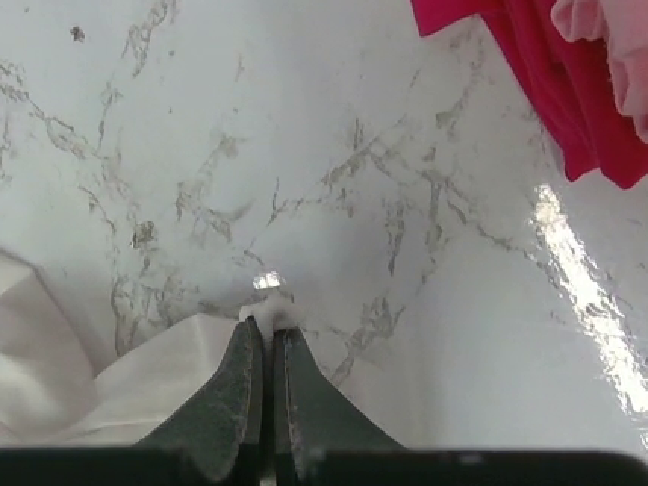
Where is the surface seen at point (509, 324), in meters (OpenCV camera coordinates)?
(0.061, 0.027, 0.200)

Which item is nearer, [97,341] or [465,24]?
[465,24]

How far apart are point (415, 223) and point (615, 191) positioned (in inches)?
2.41

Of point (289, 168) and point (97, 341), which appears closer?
point (289, 168)

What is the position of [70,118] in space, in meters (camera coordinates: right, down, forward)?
(-0.102, -0.050, 0.232)

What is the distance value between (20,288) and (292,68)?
0.478 feet

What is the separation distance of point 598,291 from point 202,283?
138mm

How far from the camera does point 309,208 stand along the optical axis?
0.212 m

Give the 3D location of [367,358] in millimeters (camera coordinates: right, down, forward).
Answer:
(15, 41, 214)

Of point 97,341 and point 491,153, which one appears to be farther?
point 97,341

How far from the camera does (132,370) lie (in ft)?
0.755

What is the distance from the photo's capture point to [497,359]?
0.203 metres

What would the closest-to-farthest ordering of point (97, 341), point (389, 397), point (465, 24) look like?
1. point (465, 24)
2. point (389, 397)
3. point (97, 341)

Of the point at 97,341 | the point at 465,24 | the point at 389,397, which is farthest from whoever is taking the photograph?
the point at 97,341

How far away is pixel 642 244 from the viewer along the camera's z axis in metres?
0.188

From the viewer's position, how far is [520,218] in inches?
7.71

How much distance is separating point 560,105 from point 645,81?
0.042m

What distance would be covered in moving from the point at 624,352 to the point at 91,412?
199mm

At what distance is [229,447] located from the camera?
74mm

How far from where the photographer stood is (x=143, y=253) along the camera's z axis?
23.1 cm

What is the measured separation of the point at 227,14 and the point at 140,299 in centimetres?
11.4

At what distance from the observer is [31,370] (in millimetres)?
233

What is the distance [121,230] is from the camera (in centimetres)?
23.2
